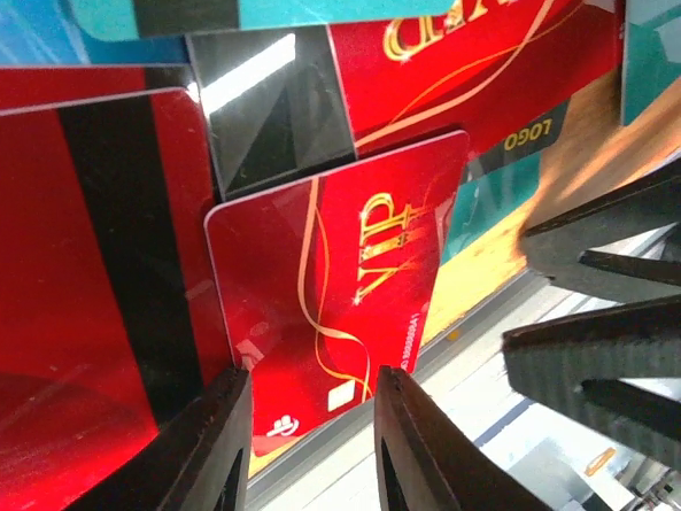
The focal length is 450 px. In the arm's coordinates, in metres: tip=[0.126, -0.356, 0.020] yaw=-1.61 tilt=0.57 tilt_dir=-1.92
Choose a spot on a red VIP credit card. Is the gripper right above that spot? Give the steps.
Red VIP credit card: at (482, 68)
Spot straight below the gripper: (292, 360)
Offset right in the image: about 0.041 m
Offset up in the image: about 0.060 m
Image right, in the arm's axes = (cos(yaw), sin(yaw)) = (cos(-1.61), sin(-1.61)) = (-0.039, -0.999)
Image up, in the arm's axes = (-sin(yaw), cos(yaw)) = (0.999, -0.039)
Move = offset right * image right + offset up * image up = 0.041 * (-0.039, -0.999) + 0.060 * (0.999, -0.039) = (0.058, -0.043) m
New position = tip + move = (0.126, -0.356) + (0.058, -0.043) = (0.184, -0.399) m
Distance to move = sqrt(0.058^2 + (-0.043)^2) = 0.072 m
Lined up (within 0.02 m)? 0.072 >= 0.02, so no
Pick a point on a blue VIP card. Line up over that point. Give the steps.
Blue VIP card: at (8, 14)
Spot straight below the gripper: (292, 360)
Offset right in the image: about -0.031 m
Offset up in the image: about 0.075 m
Image right, in the arm's axes = (cos(yaw), sin(yaw)) = (cos(-1.61), sin(-1.61)) = (-0.039, -0.999)
Image up, in the arm's axes = (-sin(yaw), cos(yaw)) = (0.999, -0.039)
Move = offset right * image right + offset up * image up = -0.031 * (-0.039, -0.999) + 0.075 * (0.999, -0.039) = (0.076, 0.028) m
New position = tip + move = (0.126, -0.356) + (0.076, 0.028) = (0.202, -0.328) m
Distance to move = sqrt(0.076^2 + 0.028^2) = 0.081 m
Lined up before moving (within 0.02 m)? 0.081 >= 0.02, so no
